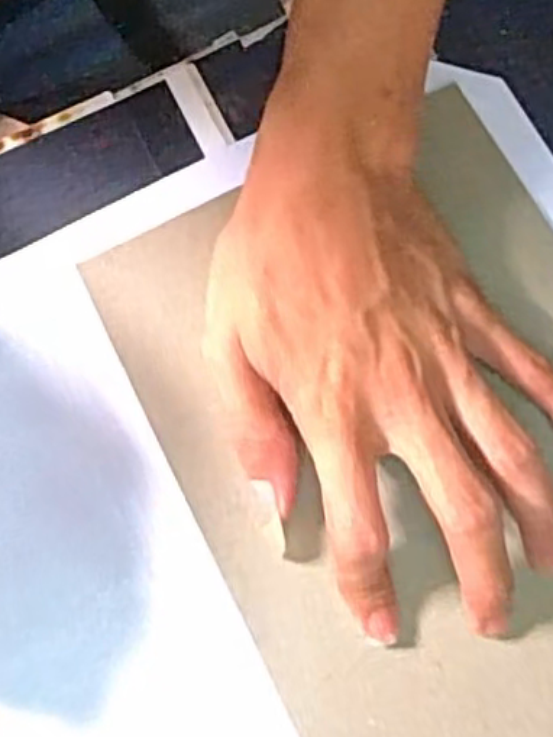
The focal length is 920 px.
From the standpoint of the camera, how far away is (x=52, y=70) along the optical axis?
0.510 meters

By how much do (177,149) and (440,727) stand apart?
0.223 meters

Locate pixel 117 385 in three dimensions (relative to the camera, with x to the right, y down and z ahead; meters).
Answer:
(-0.059, 0.005, 0.346)

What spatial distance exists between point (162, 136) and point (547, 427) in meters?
0.181

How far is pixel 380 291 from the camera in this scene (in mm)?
313

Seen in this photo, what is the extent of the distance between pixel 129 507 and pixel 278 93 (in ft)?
0.513

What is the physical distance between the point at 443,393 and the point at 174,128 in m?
0.147

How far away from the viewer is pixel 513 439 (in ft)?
1.042

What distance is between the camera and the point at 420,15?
12.11 inches

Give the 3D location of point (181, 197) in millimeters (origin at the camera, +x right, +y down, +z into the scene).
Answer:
(-38, -69, 359)

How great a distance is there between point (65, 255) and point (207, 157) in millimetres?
68

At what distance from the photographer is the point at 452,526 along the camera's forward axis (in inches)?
12.18

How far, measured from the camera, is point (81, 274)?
13.75 inches

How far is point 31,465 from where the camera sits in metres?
0.345

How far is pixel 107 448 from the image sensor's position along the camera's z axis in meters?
0.344

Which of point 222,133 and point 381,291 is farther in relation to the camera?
point 222,133

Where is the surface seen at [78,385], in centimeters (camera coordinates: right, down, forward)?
(-7.4, 0.5, 34.6)

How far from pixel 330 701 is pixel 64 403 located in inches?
5.31

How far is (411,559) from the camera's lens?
341 millimetres
